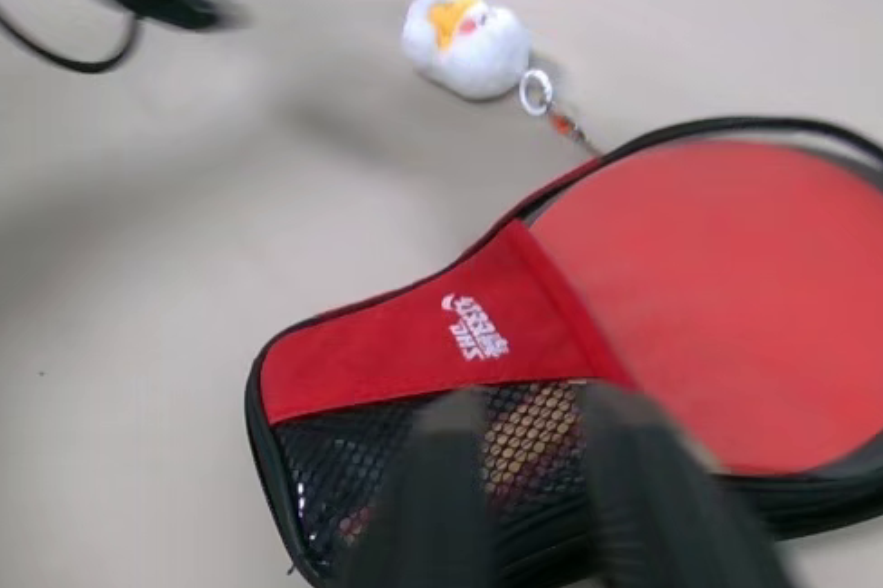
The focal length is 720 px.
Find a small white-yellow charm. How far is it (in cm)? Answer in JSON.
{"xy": [467, 40], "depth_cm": 34.1}
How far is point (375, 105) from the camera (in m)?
0.361
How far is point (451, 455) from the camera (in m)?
0.079
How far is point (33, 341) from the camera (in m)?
0.293
